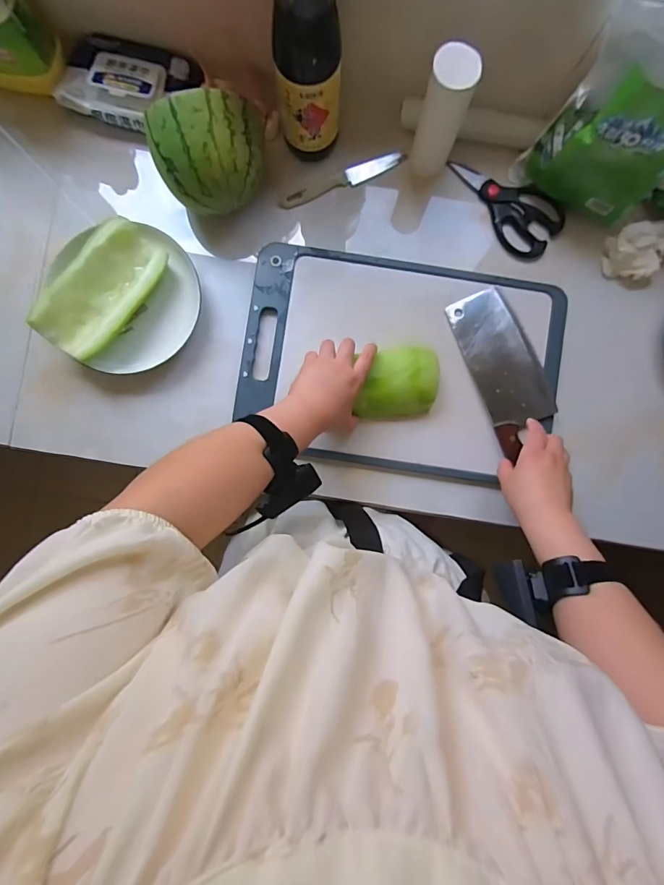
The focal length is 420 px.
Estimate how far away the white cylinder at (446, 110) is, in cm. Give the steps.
Edges: (462, 42), (428, 178)
Real size across the line of sight: about 17.0 cm
Apparent size = sqrt((462 - 428)^2 + (178 - 42)^2) = 140 px
Distance from the camera = focal length * real size / apparent size = 420 * 17.0 / 140 = 51.0 cm
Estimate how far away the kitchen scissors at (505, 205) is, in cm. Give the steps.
Edges: (446, 163), (557, 235)
Real size across the line of sight: about 18.4 cm
Apparent size = sqrt((557 - 446)^2 + (235 - 163)^2) = 132 px
Distance from the camera = focal length * real size / apparent size = 420 * 18.4 / 132 = 58.5 cm
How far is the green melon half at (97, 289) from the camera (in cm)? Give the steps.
Edges: (142, 233), (54, 345)
Real size across the line of sight: about 18.1 cm
Apparent size = sqrt((142 - 54)^2 + (345 - 233)^2) = 142 px
Distance from the camera = focal length * real size / apparent size = 420 * 18.1 / 142 = 53.5 cm
